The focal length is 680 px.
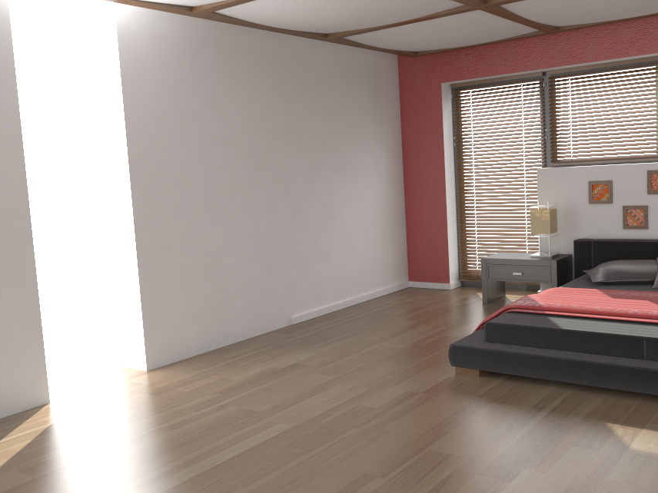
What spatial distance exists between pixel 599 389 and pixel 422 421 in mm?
1067

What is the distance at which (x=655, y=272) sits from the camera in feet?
16.5

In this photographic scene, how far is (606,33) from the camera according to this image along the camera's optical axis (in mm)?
5767

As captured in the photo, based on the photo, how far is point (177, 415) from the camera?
3.78 metres

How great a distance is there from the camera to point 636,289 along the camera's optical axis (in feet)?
15.9

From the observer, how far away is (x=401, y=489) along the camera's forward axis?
2.74 metres

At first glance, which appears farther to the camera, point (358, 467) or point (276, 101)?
point (276, 101)

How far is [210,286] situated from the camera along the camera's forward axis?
5.12 metres

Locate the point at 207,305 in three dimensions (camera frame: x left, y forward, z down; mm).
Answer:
(901, 5110, 438)

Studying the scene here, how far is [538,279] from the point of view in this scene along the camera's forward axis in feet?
19.2

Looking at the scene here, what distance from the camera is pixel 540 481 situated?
2720 mm

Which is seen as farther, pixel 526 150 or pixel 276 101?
pixel 526 150

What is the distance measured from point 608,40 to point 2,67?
469 cm

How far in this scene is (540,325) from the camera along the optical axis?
398cm

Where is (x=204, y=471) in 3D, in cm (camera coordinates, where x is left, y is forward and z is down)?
(55, 303, 99)

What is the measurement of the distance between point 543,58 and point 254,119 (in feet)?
8.91

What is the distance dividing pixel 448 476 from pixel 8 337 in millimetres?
2615

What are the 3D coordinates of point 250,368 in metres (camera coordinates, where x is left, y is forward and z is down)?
(0.53, 4.61, 0.82)

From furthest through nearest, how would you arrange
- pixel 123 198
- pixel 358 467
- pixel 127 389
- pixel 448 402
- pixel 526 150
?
pixel 526 150 > pixel 123 198 > pixel 127 389 > pixel 448 402 > pixel 358 467

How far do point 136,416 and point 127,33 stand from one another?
2.46m

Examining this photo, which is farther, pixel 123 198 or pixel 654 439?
pixel 123 198

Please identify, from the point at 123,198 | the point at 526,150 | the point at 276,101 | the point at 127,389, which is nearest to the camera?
the point at 127,389

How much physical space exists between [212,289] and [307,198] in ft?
4.28
